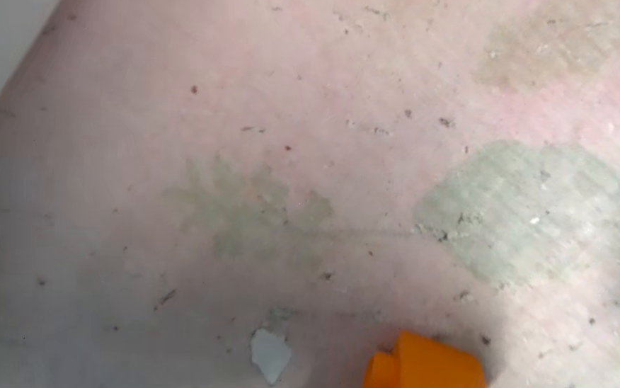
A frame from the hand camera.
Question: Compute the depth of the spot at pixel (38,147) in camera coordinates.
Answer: 10.6 centimeters or so.

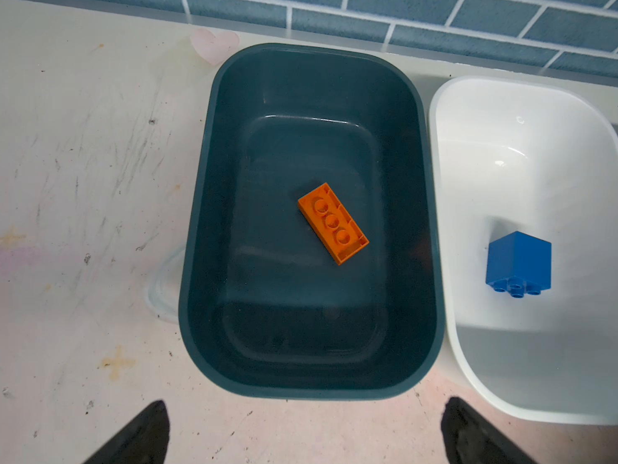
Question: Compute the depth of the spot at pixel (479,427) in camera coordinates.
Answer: 7.5 centimeters or so.

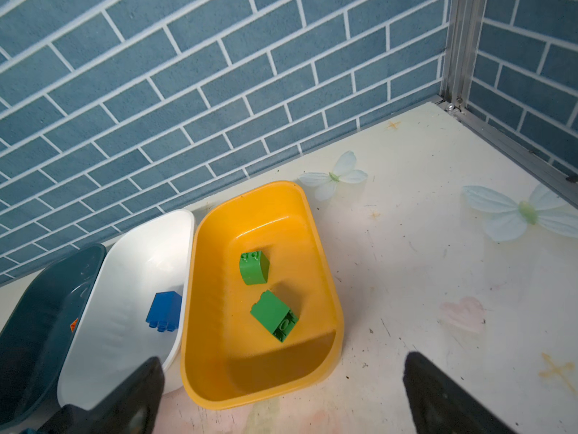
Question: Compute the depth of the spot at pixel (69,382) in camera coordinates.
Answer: 26.5 centimeters or so.

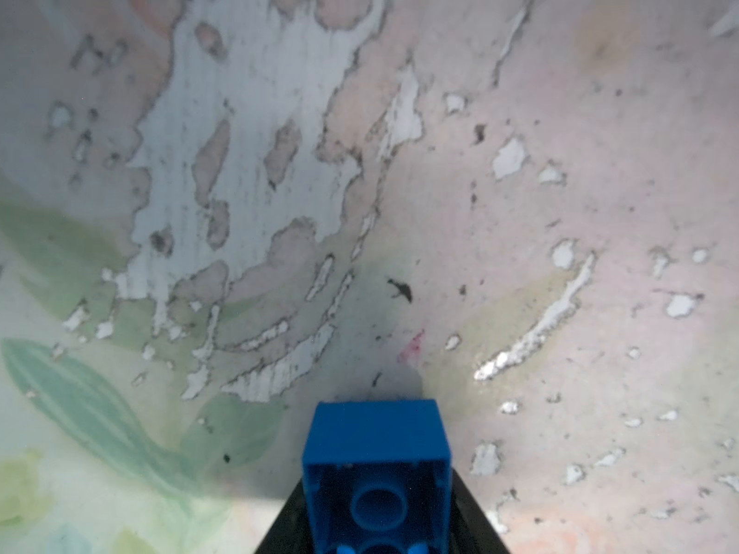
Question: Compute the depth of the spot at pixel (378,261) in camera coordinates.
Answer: 7.5 centimeters or so.

